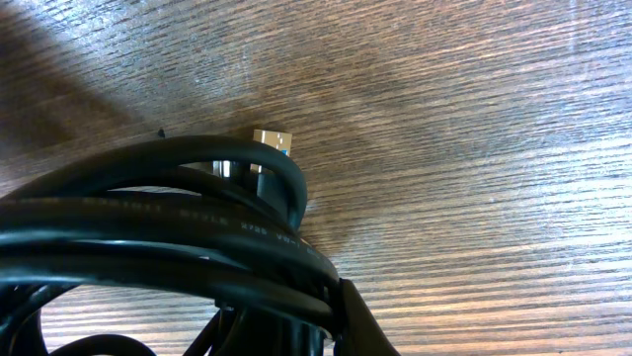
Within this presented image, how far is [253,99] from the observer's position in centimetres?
9.8

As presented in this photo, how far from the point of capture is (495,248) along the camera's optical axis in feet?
0.359

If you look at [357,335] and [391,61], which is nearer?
[357,335]

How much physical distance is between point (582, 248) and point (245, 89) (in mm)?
121

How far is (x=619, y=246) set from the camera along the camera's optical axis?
10.3 cm

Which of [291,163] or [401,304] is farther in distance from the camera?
[401,304]

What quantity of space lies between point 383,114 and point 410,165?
0.062ft

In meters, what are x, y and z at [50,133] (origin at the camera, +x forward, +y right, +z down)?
(0.114, -0.095, -0.016)

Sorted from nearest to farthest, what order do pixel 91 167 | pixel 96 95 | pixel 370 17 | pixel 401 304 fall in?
1. pixel 91 167
2. pixel 370 17
3. pixel 96 95
4. pixel 401 304

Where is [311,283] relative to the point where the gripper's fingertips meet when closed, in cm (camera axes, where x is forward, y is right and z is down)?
(-1.6, 0.0, -0.9)

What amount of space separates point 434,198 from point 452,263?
0.029m

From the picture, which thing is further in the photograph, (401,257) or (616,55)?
(401,257)

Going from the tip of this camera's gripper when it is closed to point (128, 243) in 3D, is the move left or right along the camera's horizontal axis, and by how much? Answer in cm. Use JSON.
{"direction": "left", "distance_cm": 3.1}

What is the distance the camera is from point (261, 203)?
81 millimetres

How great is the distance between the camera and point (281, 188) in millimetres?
94

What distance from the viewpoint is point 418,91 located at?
3.52 inches

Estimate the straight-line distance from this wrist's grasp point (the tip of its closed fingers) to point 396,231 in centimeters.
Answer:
3.8

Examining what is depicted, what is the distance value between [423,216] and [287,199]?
0.046m

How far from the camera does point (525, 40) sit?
8.0 cm

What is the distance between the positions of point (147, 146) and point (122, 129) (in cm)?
5.2

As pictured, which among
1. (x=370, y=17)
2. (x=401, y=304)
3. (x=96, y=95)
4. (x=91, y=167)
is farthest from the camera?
(x=401, y=304)

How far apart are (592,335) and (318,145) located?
128mm

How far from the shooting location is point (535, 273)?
0.112m

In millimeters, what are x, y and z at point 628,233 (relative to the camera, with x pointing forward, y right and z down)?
(100, 99, 18)

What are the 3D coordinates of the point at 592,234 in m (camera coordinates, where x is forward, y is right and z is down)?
(0.102, 0.090, 0.019)

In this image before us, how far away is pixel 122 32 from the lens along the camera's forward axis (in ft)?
0.307

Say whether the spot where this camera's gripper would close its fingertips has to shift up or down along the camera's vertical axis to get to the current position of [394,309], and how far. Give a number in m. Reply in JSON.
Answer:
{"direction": "down", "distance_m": 0.019}
